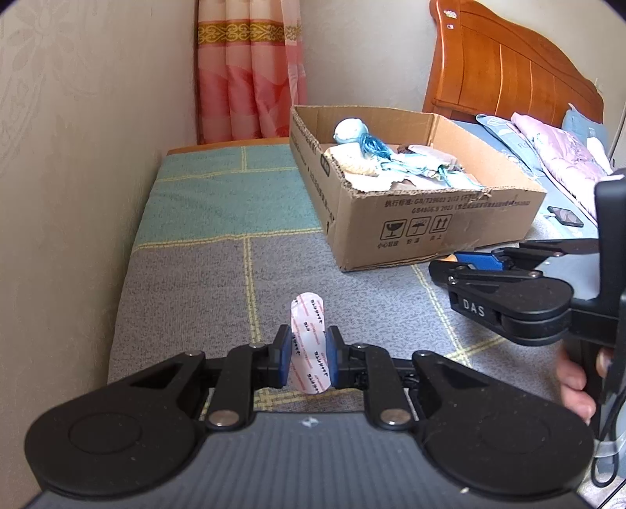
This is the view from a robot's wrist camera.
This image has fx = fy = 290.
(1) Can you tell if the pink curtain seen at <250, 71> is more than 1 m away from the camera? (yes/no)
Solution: no
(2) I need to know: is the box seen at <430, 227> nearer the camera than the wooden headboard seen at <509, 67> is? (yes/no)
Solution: yes
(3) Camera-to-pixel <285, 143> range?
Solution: roughly 0.42 m
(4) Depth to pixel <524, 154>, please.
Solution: roughly 0.83 m
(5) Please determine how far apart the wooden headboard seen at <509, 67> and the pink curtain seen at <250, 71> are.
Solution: roughly 1.22 m
